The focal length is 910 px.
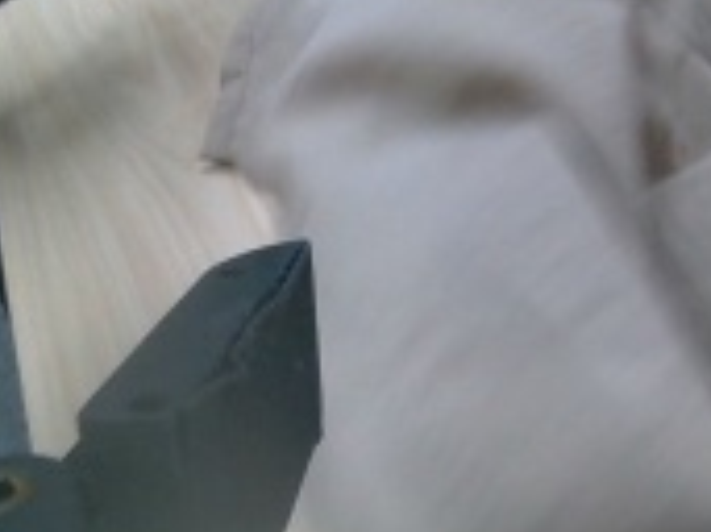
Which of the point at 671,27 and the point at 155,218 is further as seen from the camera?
the point at 155,218

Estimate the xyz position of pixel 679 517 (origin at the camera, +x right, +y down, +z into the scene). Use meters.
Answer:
(0.059, 0.046, 0.159)

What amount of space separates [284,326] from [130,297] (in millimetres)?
212

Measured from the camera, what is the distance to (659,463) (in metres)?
0.160

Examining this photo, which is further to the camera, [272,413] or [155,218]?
[155,218]

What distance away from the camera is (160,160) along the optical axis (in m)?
0.341

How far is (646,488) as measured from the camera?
0.161 metres

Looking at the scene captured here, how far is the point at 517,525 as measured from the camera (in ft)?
0.564

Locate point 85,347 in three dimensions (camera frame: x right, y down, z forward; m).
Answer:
(-0.078, 0.024, 0.287)

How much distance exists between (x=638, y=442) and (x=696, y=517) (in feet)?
0.055

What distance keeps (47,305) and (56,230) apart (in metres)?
0.039

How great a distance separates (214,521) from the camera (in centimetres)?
7.4

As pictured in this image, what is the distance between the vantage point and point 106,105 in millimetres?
387

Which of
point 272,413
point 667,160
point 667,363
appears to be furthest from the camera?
point 667,160

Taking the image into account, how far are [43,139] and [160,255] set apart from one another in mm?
118

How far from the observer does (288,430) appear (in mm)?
91

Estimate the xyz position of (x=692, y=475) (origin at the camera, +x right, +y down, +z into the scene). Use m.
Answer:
(0.061, 0.038, 0.158)

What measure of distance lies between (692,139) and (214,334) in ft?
0.552

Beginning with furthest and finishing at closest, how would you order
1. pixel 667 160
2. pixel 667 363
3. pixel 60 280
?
pixel 60 280, pixel 667 160, pixel 667 363

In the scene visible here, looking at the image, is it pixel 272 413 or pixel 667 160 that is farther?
pixel 667 160

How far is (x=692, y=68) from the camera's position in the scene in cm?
22.3

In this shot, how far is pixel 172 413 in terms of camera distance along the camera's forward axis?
71 mm

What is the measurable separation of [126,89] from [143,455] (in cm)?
34.1
